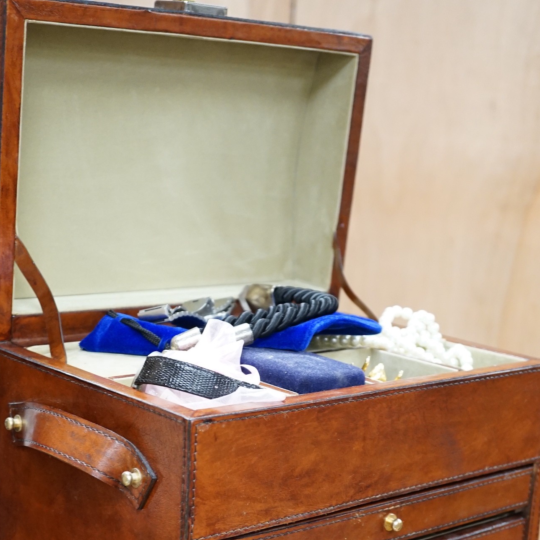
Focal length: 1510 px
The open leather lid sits 106.0 centimeters from the camera.
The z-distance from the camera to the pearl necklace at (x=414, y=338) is 105.2 centimeters.
